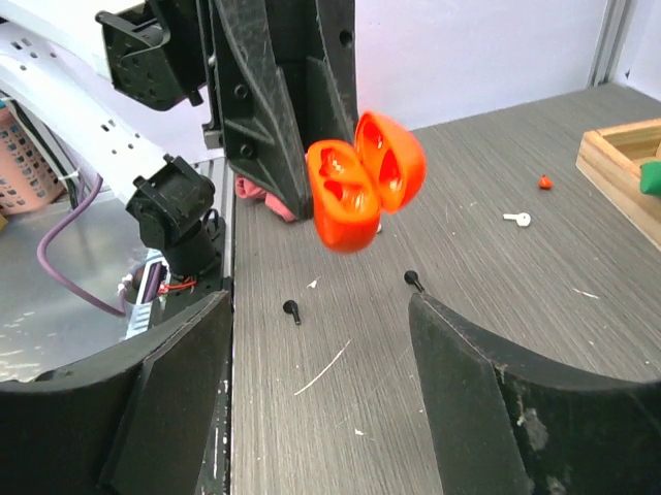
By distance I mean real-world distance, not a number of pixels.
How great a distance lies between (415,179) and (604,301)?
0.366 meters

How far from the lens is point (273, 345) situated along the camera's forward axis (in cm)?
43.5

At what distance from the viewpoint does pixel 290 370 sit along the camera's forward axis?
0.408 meters

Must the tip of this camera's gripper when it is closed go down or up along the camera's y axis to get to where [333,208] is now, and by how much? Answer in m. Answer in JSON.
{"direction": "up", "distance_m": 0.033}

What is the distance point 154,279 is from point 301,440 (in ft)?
1.036

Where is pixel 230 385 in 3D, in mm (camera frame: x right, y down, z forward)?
(-96, 135, 411)

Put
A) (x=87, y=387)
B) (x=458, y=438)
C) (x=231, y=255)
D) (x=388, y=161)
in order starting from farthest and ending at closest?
(x=231, y=255)
(x=388, y=161)
(x=458, y=438)
(x=87, y=387)

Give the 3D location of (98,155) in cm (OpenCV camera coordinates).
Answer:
(-23.6, -10.1, 42.0)

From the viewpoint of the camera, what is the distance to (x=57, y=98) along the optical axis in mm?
400

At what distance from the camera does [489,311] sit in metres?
0.417

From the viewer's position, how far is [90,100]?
418mm

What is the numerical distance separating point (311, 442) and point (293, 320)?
0.140 metres

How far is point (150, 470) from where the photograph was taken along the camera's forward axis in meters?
0.084

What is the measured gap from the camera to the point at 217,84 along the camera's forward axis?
196mm

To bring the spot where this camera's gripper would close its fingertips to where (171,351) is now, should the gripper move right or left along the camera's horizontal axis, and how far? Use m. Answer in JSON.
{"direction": "left", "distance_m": 0.034}

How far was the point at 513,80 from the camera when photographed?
0.761m

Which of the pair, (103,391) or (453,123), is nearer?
(103,391)

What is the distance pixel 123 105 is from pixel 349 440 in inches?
25.40

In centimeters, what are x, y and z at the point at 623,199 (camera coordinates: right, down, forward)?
(35.4, -6.3, 47.6)

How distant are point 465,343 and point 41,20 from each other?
400 mm

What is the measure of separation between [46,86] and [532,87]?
78.8 cm

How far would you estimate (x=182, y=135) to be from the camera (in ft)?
2.429

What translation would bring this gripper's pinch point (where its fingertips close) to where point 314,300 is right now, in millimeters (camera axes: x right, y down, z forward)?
(-10, 39, 323)

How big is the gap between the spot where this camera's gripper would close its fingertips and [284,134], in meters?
0.071

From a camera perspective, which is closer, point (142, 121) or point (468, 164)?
point (468, 164)

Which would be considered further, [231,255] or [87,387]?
[231,255]

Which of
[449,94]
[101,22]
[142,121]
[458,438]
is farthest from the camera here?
[449,94]
